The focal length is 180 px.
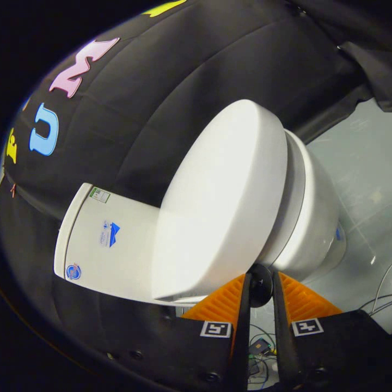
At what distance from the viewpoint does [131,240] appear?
19.22 inches

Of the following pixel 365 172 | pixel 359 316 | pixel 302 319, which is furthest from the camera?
pixel 365 172

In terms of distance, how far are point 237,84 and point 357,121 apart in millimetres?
515

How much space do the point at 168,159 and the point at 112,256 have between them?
50.0 centimetres

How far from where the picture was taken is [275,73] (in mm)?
460

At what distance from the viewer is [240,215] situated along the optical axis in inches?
4.60

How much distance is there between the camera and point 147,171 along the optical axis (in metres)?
0.803

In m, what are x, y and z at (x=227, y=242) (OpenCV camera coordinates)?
(0.021, 0.038, 0.121)

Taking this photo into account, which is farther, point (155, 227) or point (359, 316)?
point (155, 227)

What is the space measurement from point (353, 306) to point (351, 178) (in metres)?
0.473

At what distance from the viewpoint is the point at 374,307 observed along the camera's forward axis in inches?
7.19

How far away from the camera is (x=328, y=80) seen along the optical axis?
429 mm

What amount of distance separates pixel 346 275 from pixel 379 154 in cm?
47.4

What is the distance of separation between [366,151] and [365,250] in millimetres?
401

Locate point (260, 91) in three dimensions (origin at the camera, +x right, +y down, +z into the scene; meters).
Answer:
(0.196, -0.454, 0.527)

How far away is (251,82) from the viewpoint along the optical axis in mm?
504

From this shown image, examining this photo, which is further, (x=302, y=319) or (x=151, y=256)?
(x=151, y=256)

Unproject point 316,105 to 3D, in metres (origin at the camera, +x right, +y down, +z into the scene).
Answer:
(0.457, -0.459, 0.531)

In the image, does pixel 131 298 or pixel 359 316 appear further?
pixel 131 298

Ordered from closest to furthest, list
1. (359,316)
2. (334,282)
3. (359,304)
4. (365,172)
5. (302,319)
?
(359,316)
(302,319)
(359,304)
(334,282)
(365,172)

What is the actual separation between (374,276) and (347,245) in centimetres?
14.3

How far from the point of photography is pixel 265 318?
0.435 m

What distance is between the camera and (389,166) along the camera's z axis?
294mm
